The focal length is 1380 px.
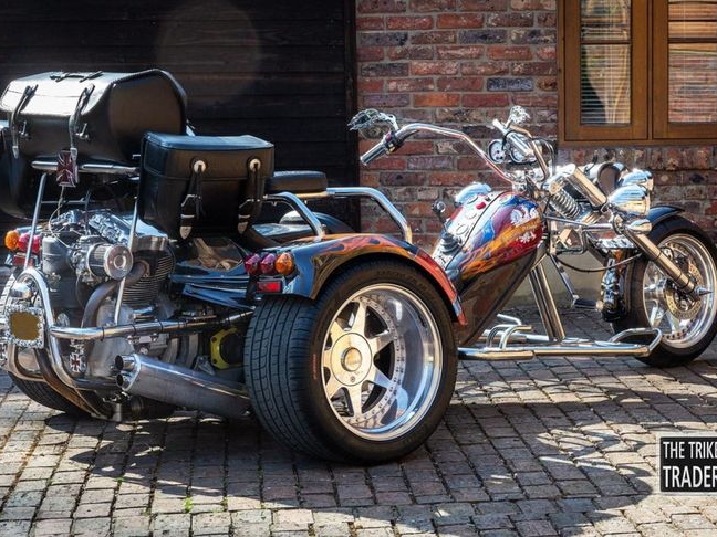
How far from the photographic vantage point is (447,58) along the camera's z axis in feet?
29.7

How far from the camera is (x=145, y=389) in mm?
4908

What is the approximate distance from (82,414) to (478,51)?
424cm

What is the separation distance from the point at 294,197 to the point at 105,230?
0.75 m

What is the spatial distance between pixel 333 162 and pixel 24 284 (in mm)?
4136

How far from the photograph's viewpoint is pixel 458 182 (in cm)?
910

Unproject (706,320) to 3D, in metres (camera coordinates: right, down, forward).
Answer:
(1.76, 0.27, 6.96)

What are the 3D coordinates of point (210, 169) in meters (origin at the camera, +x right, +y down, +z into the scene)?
(-0.53, -0.35, 4.95)

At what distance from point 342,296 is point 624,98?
493 cm

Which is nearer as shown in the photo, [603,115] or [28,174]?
[28,174]

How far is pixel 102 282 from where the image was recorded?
5.07 metres

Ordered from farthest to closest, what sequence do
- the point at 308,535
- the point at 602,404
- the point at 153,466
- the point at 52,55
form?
the point at 52,55 → the point at 602,404 → the point at 153,466 → the point at 308,535

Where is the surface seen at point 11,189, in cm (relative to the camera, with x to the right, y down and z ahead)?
(-137, -31, 545)

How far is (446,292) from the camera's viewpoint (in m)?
5.33

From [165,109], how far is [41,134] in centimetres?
50

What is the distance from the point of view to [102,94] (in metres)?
4.99

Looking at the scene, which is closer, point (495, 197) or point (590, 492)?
point (590, 492)

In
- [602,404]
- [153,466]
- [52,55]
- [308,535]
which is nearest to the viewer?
[308,535]

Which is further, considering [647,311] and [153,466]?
[647,311]

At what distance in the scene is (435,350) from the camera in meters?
5.25

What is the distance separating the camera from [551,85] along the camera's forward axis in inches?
359

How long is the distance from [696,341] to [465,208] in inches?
60.0

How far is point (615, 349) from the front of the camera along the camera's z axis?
6.27 metres
